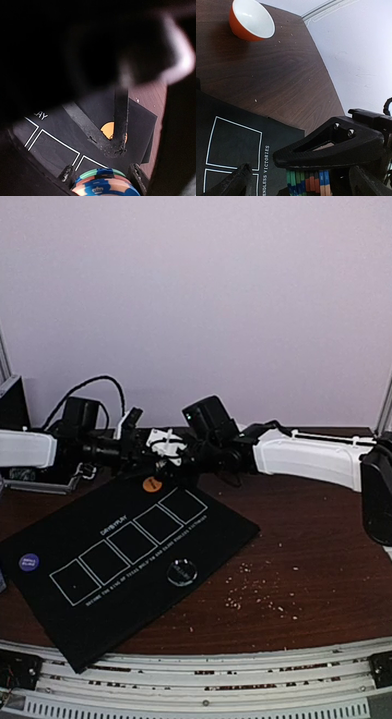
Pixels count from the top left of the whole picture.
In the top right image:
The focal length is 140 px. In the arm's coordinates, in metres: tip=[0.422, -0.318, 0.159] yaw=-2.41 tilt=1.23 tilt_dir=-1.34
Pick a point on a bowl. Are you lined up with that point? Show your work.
Bowl: pixel (251, 19)
Where the gripper would land if lowered straight down: (301, 172)
Offset right in the image ≈ -0.050 m
Offset up in the image ≈ 0.303 m
Image right, in the arm's axes = (cos(yaw), sin(yaw)) = (cos(-2.41), sin(-2.41)) = (-0.744, -0.668)
Image up, in the arm's axes = (-sin(yaw), cos(yaw)) = (0.668, -0.744)
Move = offset right × image right + offset up × image up = -0.050 × (-0.744, -0.668) + 0.303 × (0.668, -0.744) = (0.240, -0.192) m
New position = tip + move = (0.422, -0.318) + (0.240, -0.192) = (0.662, -0.510) m
Length of the move = √(0.240² + (-0.192)²) = 0.307 m
Lined up (within 0.02 m)? 0.307 ≥ 0.02, so no
